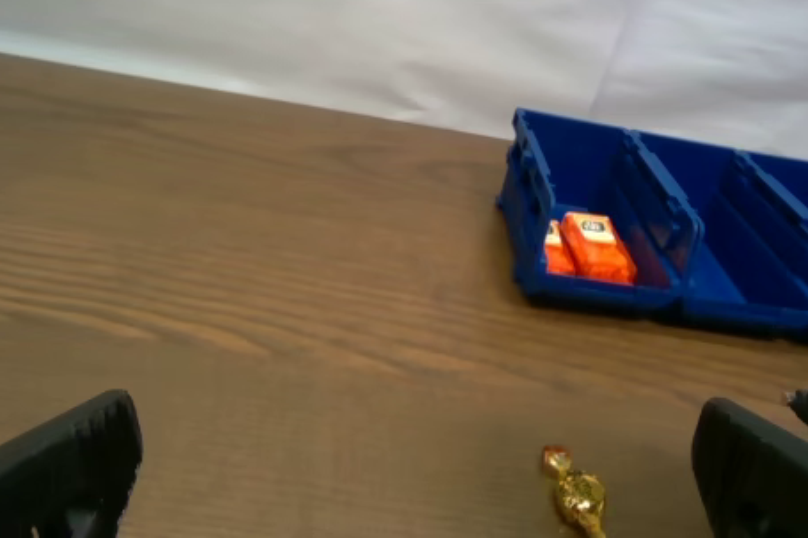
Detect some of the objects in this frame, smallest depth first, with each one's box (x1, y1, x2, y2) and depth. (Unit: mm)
1. gold wrapped candy: [543, 446, 606, 538], 262 mm
2. orange snack packet: [543, 220, 575, 275], 404 mm
3. orange snack packet: [559, 213, 638, 284], 404 mm

